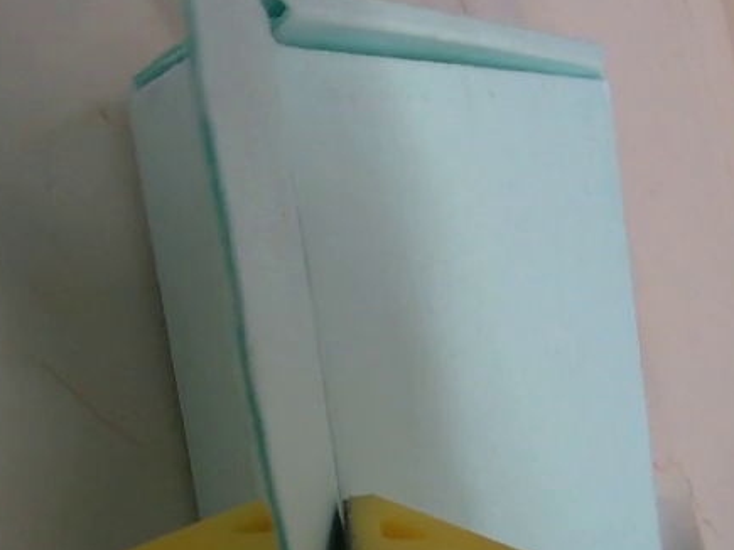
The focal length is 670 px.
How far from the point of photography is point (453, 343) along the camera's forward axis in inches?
4.53

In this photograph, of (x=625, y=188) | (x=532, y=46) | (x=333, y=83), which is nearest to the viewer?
(x=333, y=83)

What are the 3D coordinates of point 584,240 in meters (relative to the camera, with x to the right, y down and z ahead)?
(0.047, -0.008, 0.149)

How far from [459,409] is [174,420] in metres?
0.052

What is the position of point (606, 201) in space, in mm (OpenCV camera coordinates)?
(55, -17, 156)

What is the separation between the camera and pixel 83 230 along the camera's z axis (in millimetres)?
111

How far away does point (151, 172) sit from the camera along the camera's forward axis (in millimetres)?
109

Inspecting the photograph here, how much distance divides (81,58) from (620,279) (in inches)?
4.91

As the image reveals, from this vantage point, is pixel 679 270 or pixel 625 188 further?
pixel 679 270

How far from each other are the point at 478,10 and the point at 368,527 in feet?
0.586

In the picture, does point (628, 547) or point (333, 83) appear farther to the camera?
point (628, 547)

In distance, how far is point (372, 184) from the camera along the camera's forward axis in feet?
0.341

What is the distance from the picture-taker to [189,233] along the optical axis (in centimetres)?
10.3

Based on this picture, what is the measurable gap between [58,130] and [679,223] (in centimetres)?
29.5

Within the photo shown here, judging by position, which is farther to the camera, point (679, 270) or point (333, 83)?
point (679, 270)

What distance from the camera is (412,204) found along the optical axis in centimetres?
11.0

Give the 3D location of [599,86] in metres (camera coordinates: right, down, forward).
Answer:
(0.053, -0.043, 0.156)

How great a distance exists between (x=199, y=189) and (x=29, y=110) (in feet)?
0.114

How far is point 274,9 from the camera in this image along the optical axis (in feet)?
0.303

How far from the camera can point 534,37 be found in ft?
0.440

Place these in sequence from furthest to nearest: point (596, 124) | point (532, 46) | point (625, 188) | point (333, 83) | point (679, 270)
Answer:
point (679, 270) → point (625, 188) → point (596, 124) → point (532, 46) → point (333, 83)

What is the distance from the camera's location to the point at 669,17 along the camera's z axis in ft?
1.118

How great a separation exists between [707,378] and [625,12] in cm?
17.9
